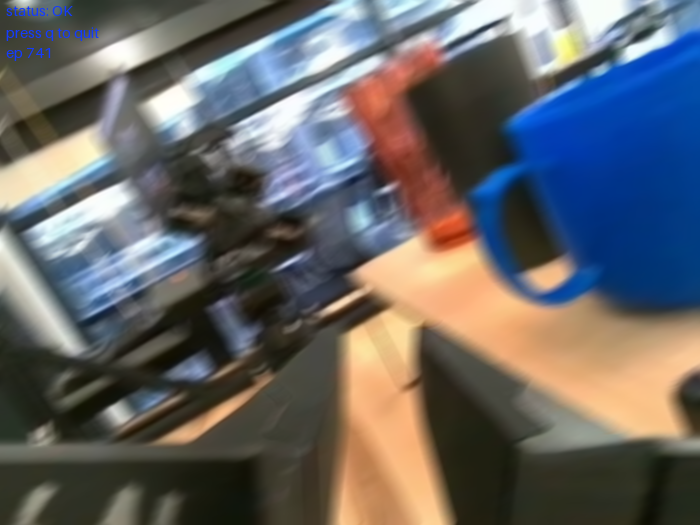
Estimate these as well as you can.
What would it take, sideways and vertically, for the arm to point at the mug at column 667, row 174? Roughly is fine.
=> right by 4 inches, up by 1 inch
